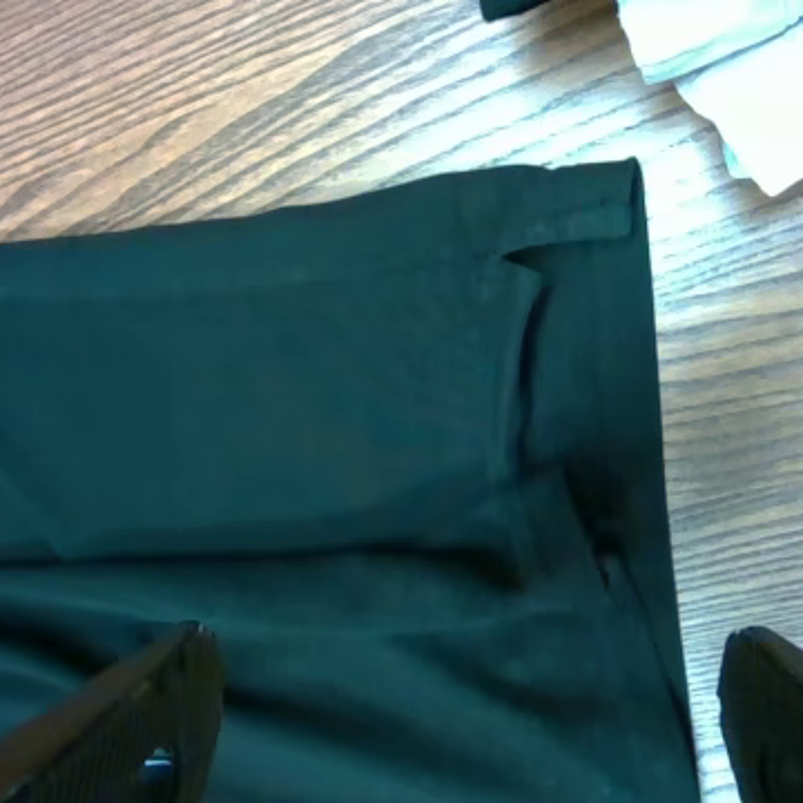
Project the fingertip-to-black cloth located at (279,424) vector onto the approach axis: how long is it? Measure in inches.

7.5 inches.

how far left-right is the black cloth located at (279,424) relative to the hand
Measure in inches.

Left by 3.1 inches.

